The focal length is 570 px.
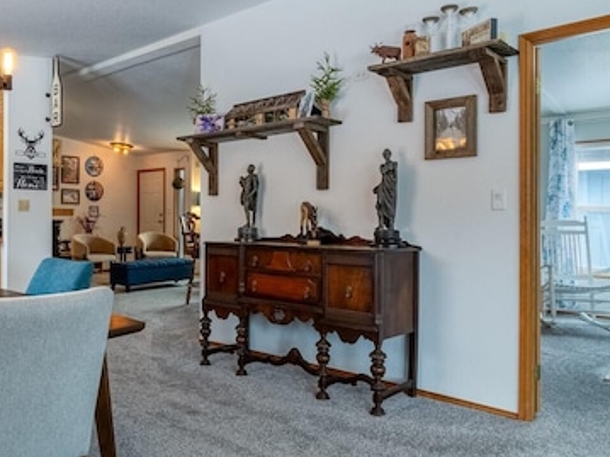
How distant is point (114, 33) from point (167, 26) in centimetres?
49

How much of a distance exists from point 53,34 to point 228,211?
212 cm

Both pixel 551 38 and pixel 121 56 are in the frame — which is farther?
pixel 121 56

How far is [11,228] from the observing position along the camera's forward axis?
4979mm

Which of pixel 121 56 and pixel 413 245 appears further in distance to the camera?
pixel 121 56

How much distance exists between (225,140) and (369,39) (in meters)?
1.30

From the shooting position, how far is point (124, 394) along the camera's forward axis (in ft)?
10.3

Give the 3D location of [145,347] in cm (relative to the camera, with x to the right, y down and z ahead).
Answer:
(-124, 92, 430)

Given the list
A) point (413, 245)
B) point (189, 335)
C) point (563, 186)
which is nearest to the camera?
point (413, 245)

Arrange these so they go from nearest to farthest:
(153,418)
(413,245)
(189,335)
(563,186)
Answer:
(153,418) → (413,245) → (189,335) → (563,186)

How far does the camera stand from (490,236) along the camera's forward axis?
3155mm

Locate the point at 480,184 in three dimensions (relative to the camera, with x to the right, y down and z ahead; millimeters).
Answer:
(913, -234, 3175)

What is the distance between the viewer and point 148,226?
10.9 meters

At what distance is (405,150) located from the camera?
3.44m

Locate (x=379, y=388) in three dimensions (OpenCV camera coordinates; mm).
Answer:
(380, 839, 3072)

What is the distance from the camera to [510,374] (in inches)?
121

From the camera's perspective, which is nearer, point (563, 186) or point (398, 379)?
point (398, 379)

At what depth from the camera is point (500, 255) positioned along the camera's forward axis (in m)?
3.12

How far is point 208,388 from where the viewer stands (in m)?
3.35

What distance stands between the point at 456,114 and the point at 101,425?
2.41 metres

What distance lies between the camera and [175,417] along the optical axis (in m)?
2.84

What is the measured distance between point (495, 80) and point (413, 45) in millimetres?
470

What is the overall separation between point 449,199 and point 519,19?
3.19ft
